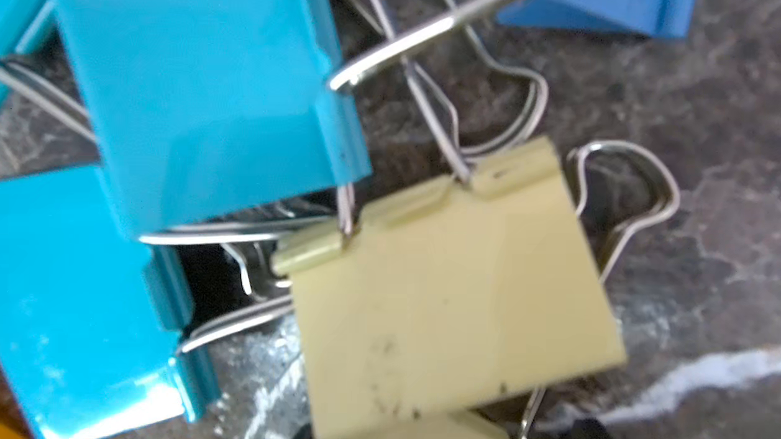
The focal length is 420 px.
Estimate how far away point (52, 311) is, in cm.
7.8
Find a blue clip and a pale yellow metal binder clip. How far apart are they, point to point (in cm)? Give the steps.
Blue clip: pixel (80, 298), depth ≈ 7.8 cm
Pale yellow metal binder clip: pixel (411, 350), depth ≈ 6.6 cm
Offset across the image ≈ 6.3 cm
Depth offset = 7.8 - 6.6 = 1.2 cm
Distance = sqrt(offset across the image^2 + depth offset^2) = sqrt(6.3^2 + 1.2^2) = 6.4 cm
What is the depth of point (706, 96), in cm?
7.9
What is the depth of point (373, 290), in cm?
6.9
